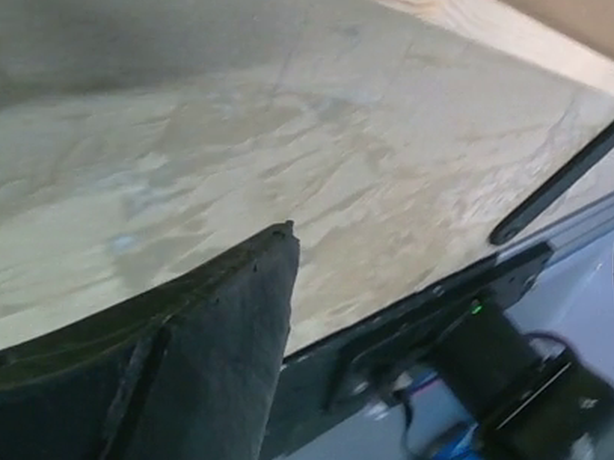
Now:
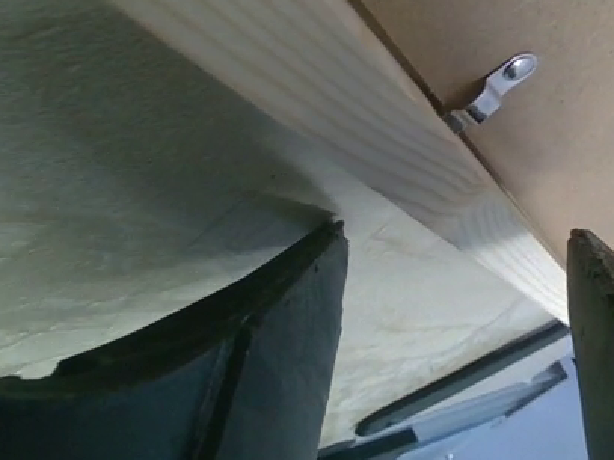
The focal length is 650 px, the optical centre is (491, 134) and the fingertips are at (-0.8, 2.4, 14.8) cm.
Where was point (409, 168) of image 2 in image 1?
out of view
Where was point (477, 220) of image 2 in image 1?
[463, 11]
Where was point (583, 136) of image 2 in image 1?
out of view
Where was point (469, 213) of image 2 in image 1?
[446, 1]
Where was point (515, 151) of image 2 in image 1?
out of view
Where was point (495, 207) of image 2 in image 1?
out of view
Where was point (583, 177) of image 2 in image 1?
out of view
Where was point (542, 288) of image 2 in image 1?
[585, 72]
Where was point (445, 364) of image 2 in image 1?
[540, 168]
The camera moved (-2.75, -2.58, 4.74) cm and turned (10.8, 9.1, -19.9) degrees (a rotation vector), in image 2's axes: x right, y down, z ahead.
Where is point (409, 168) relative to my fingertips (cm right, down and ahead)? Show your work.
Same point in image 1: out of view, so can't triangulate
Depth by eye ≈ 10.7 cm
Right of the camera = (x - centre x) * depth / focal length = (409 - 491) * 10.7 / 650 = -1.3 cm
Down from the camera = (y - centre y) * depth / focal length = (168 - 134) * 10.7 / 650 = 0.6 cm
Offset = (right, down, depth) - fingertips = (-1.3, 0.6, 10.7) - (-0.8, 2.4, 14.8) = (-0.5, -1.8, -4.1) cm
Would the fingertips close on that exact spot? no
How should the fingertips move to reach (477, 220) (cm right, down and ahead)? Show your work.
Same point in image 1: (463, 11)
Lens distortion: small
Corrected for the turn = (463, 11) rotated by (-10.8, -9.1, 19.9) degrees = (384, 112)
Shift in y = 112 - 220 = -108 px
Pixels from centre = 112 - 134 = -22 px
Depth = (focal length * move down - pixels from centre * move ahead) / shift = (650 * (-2.58) - (-22) * 4.74) / (-108) = (-1677 - (-104.28)) / (-108) = -1572.72 / (-108) = 14.6 cm
Right of the camera = (x - centre x) * depth / focal length = (477 - 491) * 14.6 / 650 = -0.3 cm
Down from the camera = (y - centre y) * depth / focal length = (220 - 134) * 14.6 / 650 = 1.9 cm
Offset = (right, down, depth) - fingertips = (-0.3, 1.9, 14.6) - (-0.8, 2.4, 14.8) = (0.5, -0.5, -0.2) cm
Would the fingertips close on that exact spot? yes
